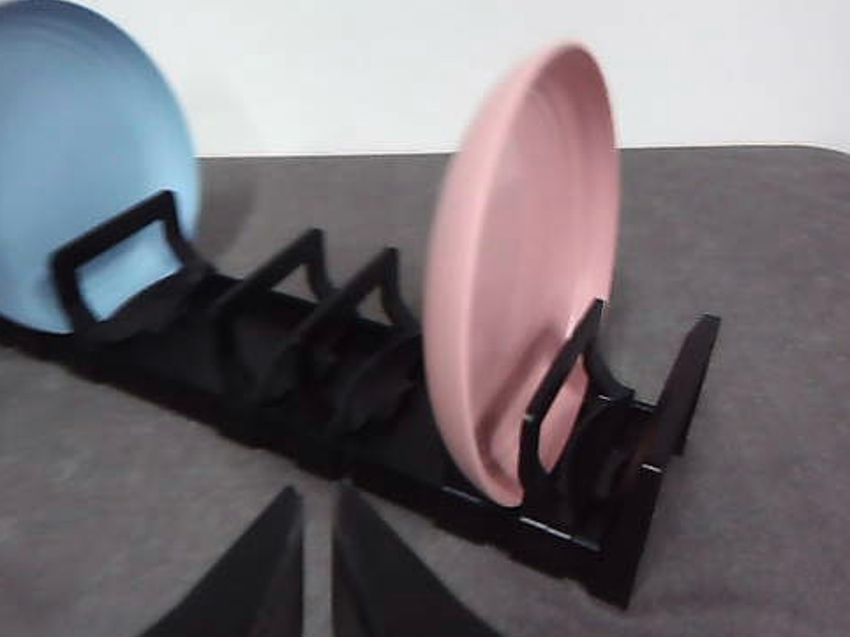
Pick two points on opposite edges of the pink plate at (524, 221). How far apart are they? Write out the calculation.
Actual size ≈ 18.3 cm
Edges: (487, 495), (550, 49)
Apparent size = sqrt((550 - 487)^2 + (495 - 49)^2) = 450 px
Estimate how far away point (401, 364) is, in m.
0.445
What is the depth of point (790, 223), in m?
0.612
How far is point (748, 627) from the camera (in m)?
0.327
